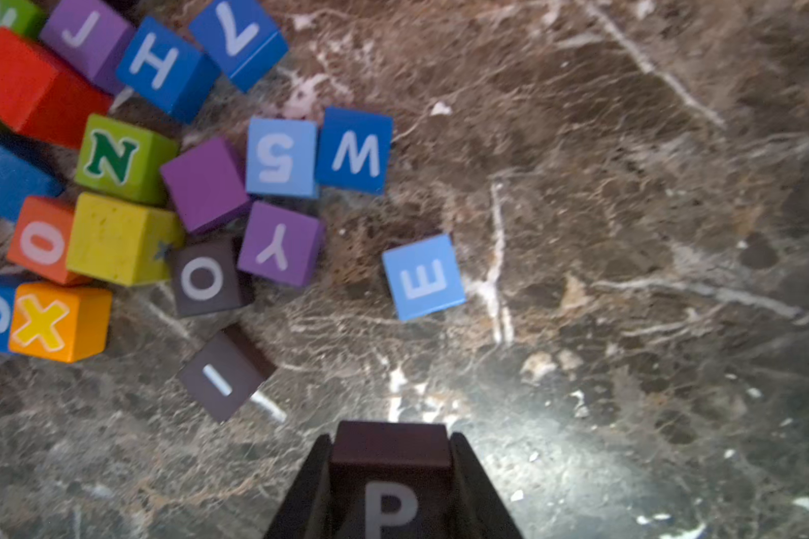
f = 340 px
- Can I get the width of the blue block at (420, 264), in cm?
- 3.0 cm
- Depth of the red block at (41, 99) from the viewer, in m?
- 0.137 m
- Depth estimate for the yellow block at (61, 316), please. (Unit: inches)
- 5.9 in
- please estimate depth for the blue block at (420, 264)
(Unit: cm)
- 14.7 cm
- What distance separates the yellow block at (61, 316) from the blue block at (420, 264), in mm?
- 157 mm
